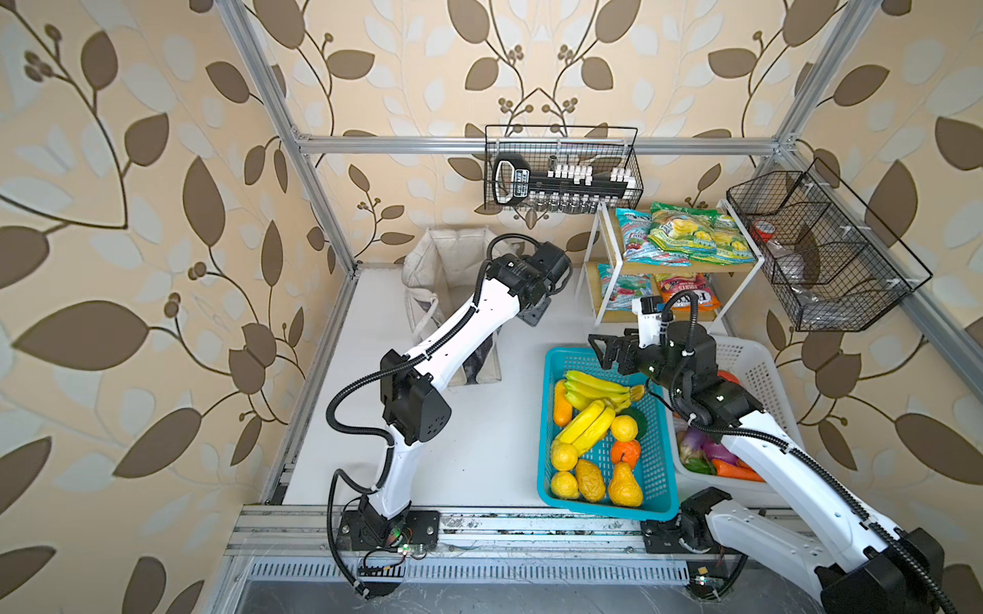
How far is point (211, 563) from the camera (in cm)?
71.8
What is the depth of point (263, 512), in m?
0.785
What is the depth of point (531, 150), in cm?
93.1
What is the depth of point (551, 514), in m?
0.785
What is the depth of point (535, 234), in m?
1.173
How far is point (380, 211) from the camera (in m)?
1.109
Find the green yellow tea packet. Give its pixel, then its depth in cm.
(675, 228), 75.6 cm
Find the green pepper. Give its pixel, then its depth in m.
(700, 464), 0.775 m
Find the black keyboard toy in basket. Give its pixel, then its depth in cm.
(565, 185), 84.5 cm
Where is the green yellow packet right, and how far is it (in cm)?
(732, 246), 76.2 cm
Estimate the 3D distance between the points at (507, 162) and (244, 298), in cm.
62.4
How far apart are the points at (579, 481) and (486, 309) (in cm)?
46.3
